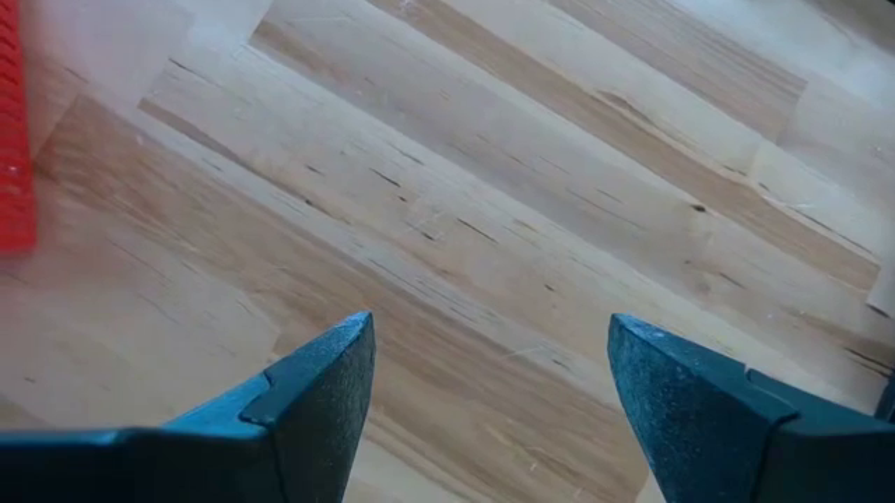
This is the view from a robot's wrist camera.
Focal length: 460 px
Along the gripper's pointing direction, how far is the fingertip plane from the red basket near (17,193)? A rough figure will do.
7 centimetres
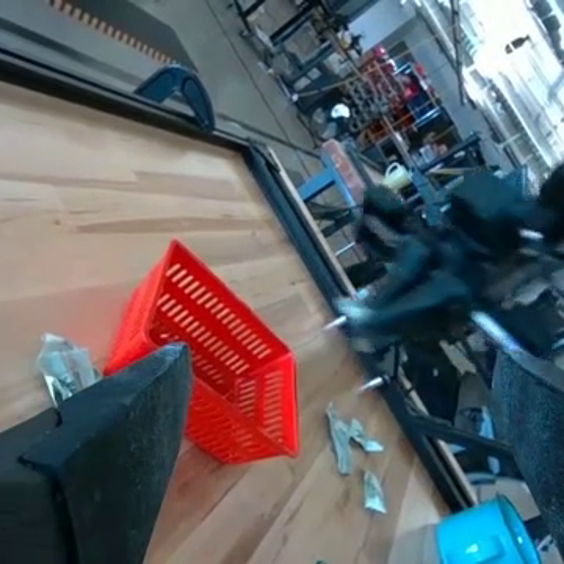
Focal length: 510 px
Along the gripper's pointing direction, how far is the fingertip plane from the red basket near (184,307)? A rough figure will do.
28 centimetres
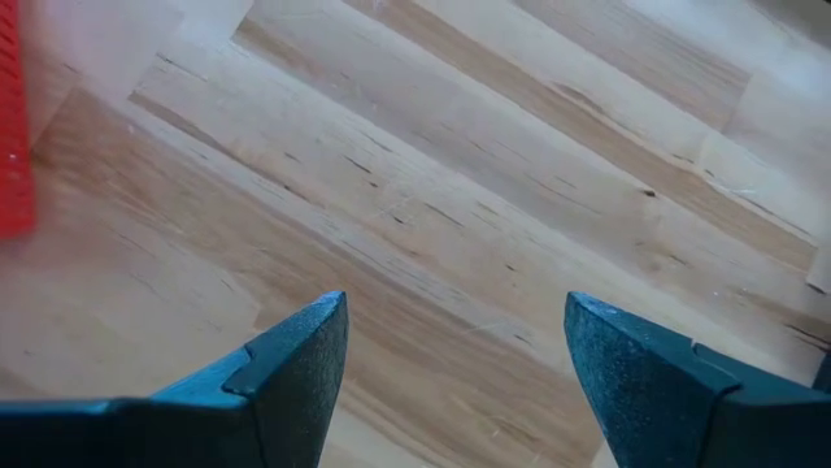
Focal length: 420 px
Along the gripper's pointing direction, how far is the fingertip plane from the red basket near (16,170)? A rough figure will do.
7 centimetres
